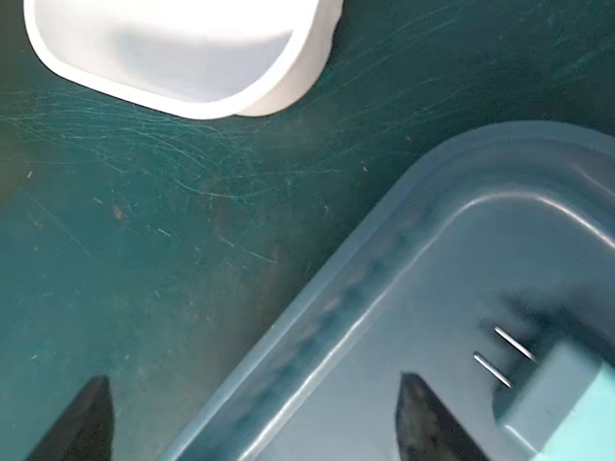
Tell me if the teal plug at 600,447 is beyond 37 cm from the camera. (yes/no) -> No.
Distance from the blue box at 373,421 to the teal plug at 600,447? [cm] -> 8.4
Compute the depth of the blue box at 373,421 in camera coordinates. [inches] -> 9.5
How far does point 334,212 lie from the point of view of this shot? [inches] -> 9.7
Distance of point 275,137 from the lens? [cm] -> 25.5
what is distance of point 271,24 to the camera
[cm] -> 25.6
